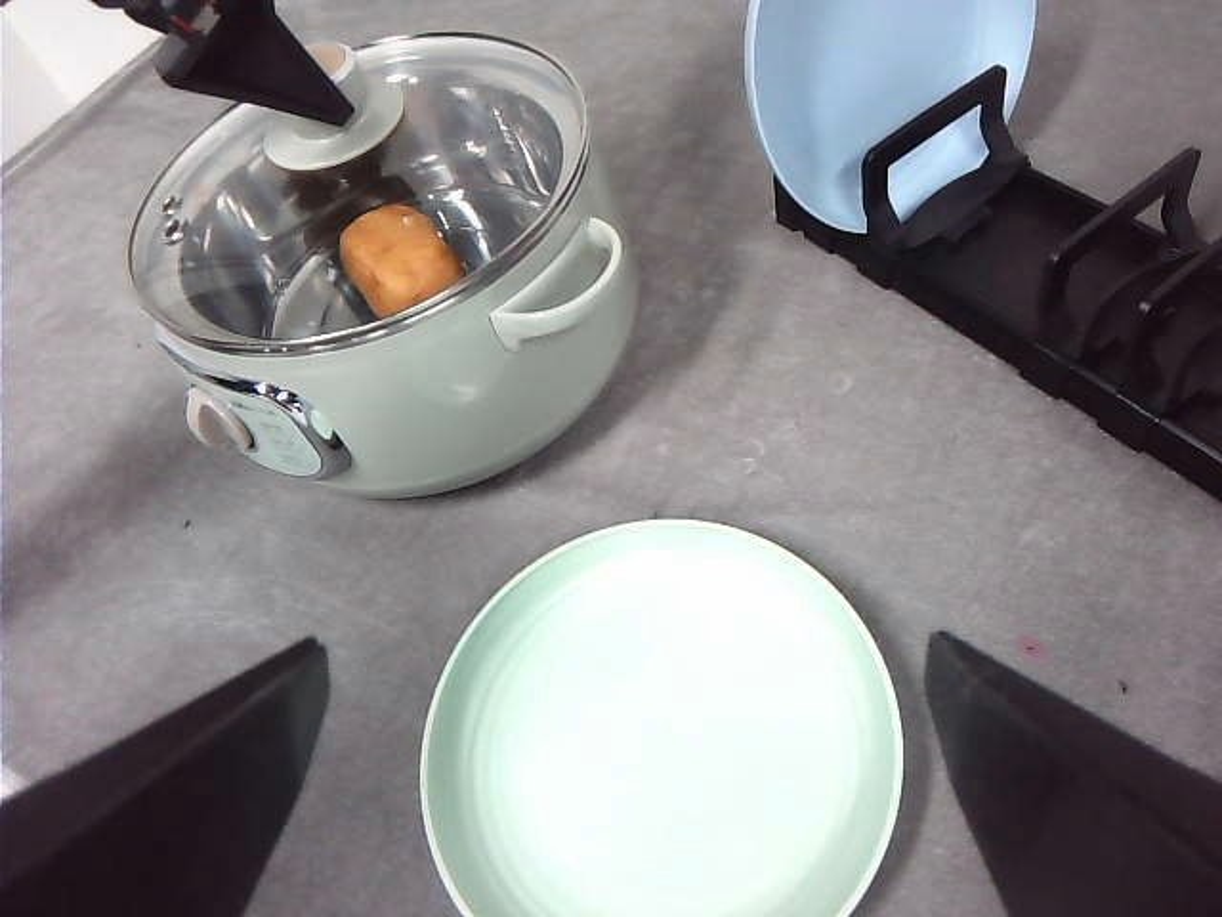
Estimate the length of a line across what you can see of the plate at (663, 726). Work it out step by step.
Physical size ≈ 19.8 cm
Edge pixels: (428, 718), (898, 718)
Size in pixels = 898 - 428 = 470 px
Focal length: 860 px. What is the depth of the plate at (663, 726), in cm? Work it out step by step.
Depth = focal length × physical size / size in pixels = 860 × 19.8 / 470 = 36.2 cm
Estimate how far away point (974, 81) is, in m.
0.480
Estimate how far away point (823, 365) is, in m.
0.484
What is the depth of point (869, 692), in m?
0.359
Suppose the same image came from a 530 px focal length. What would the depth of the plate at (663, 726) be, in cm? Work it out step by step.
Depth = focal length × physical size / size in pixels = 530 × 19.8 / 470 = 22.3 cm
